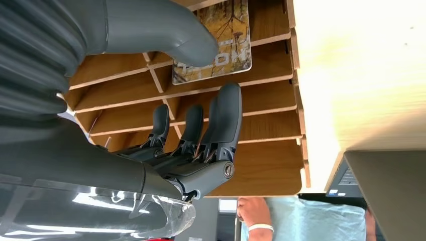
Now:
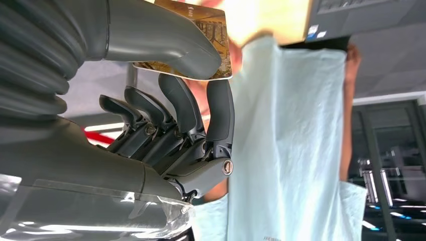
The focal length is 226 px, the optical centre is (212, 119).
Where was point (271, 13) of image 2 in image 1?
hidden
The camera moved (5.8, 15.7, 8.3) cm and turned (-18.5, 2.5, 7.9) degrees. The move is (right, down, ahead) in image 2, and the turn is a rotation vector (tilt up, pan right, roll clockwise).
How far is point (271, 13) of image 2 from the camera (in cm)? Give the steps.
Match in image 1: hidden, so can't triangulate
Estimated depth ≈ 47.1 cm
